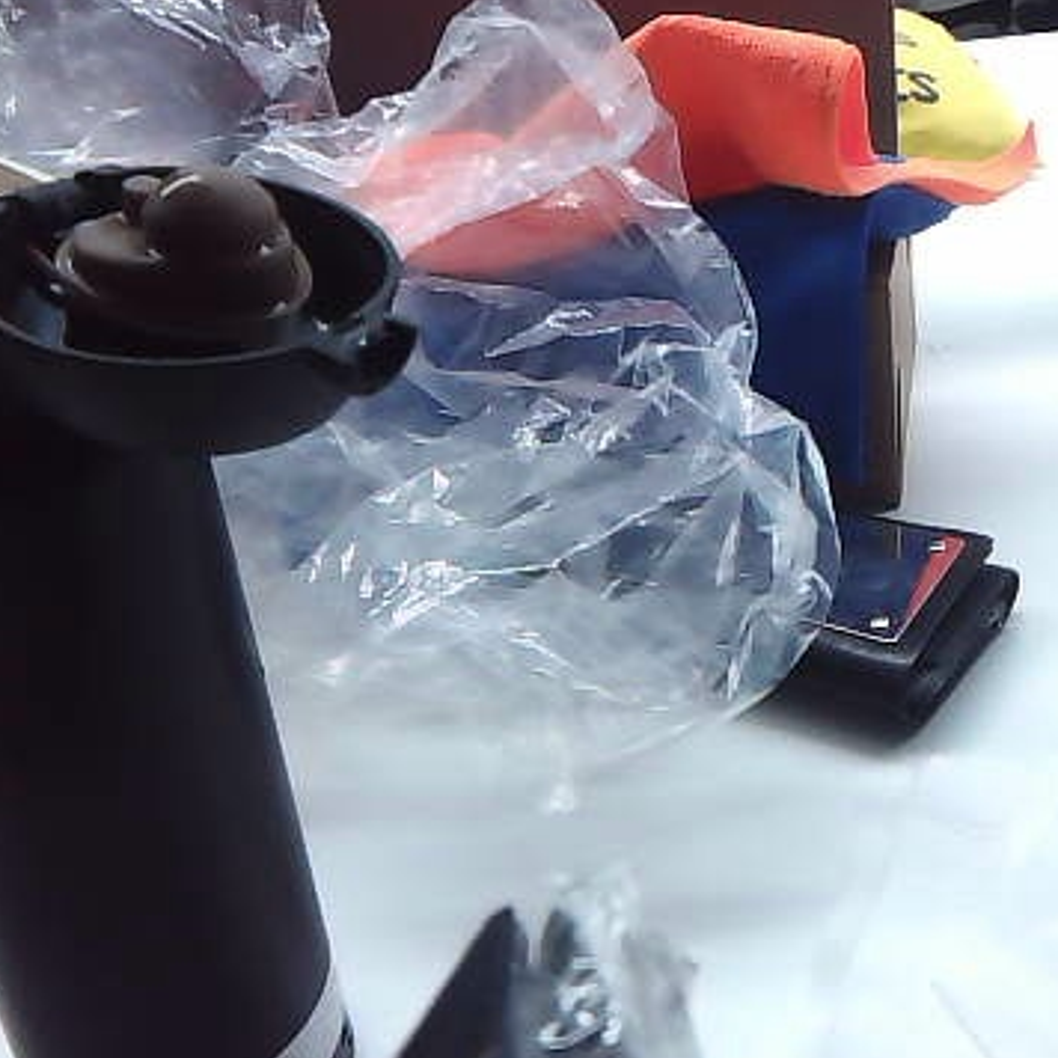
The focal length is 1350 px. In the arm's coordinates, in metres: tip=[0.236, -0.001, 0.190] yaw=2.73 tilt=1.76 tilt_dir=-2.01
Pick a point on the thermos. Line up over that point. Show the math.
Thermos: pixel (69, 664)
Spot straight below the gripper: below the picture
Error right in the picture ≈ -0.099 m
Error up in the picture ≈ 0.122 m
Picture right, in the arm's axes = (cos(yaw), sin(yaw)) = (cos(2.73), sin(2.73)) = (-0.916, 0.400)
Picture up, in the arm's axes = (-sin(yaw), cos(yaw)) = (-0.400, -0.916)
Move = error right * picture right + error up * picture up = -0.099 * (-0.916, 0.400) + 0.122 * (-0.400, -0.916) = (0.042, -0.151) m
Target = tip + move = (0.236, -0.001) + (0.042, -0.151) = (0.278, -0.152) m
Distance to move = sqrt(0.042^2 + (-0.151)^2) = 0.157 m
Already lined up (within 0.02 m)? 0.157 >= 0.02, so no
